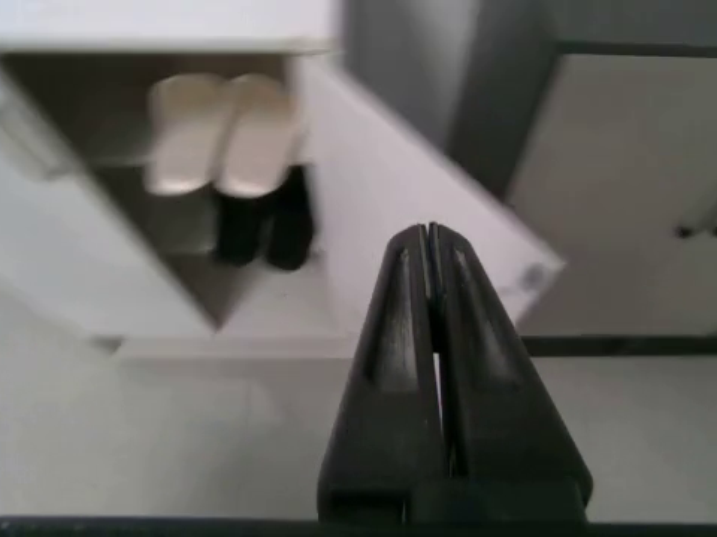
Let me know whether point (3,342) is farther from the camera than 160cm. Return JSON.
Answer:
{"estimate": false}
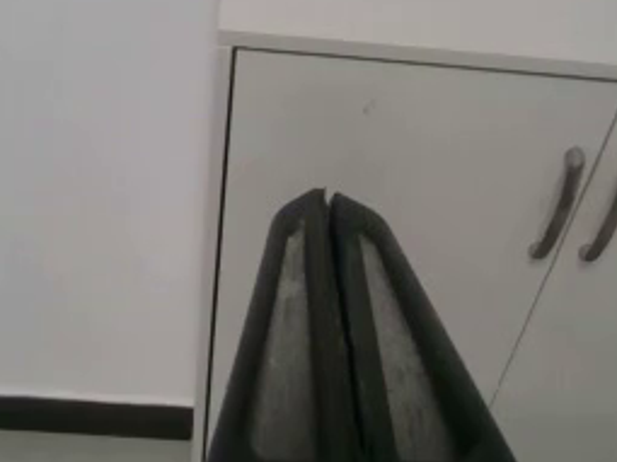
Let me know whether point (52,393) is farther from the camera than 70cm. Return JSON.
Answer:
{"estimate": true}
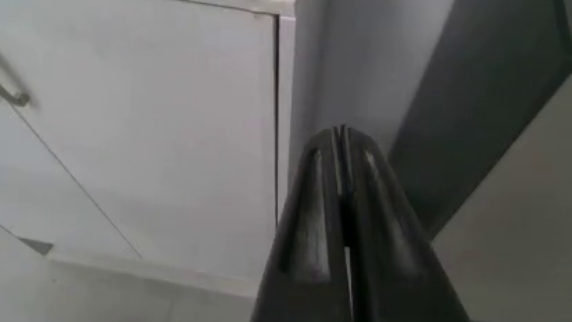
Let me know whether point (207,95) is farther from the camera than 75cm. Return JSON.
Answer:
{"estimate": false}
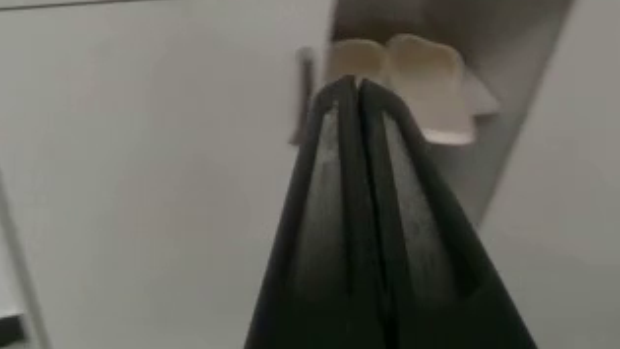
Let me know whether point (14,334) is farther from the camera than 70cm. Return JSON.
Answer:
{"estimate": true}
